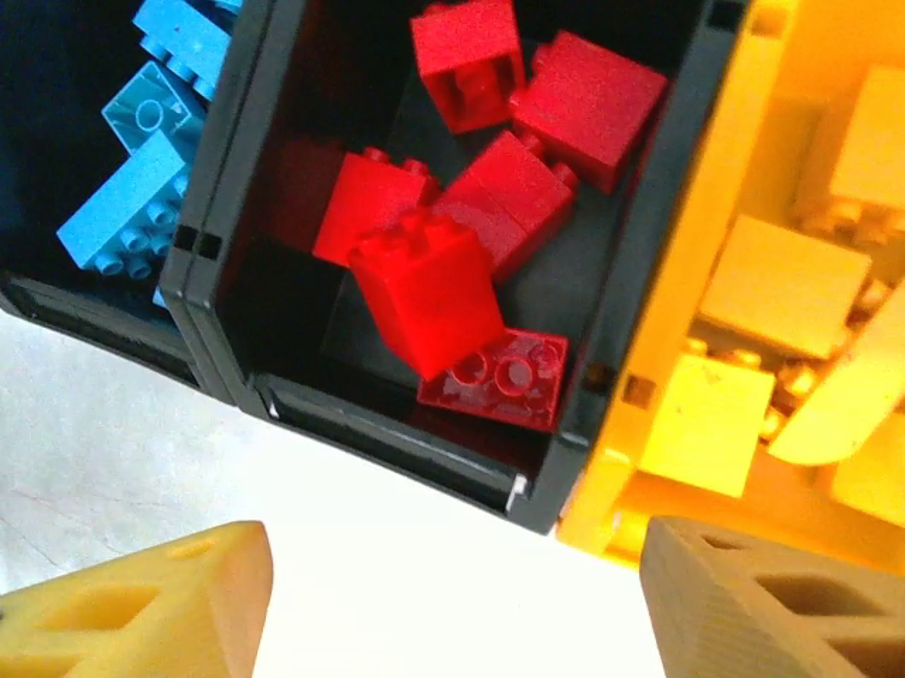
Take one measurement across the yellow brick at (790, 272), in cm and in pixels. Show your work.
True span ~ 3.3 cm
Opposite edges: (765, 339), (804, 235)
Span in the image = sqrt((804 - 765)**2 + (339 - 235)**2) = 111 px
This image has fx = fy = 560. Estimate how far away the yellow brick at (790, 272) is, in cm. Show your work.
Depth = focal length * true span / span in the image = 560 * 3.3 / 111 = 16.6 cm
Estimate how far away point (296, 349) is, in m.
0.209
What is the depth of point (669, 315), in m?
0.128
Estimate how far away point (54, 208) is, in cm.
22.9
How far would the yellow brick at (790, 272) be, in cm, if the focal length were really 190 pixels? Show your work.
Depth = focal length * true span / span in the image = 190 * 3.3 / 111 = 5.6 cm
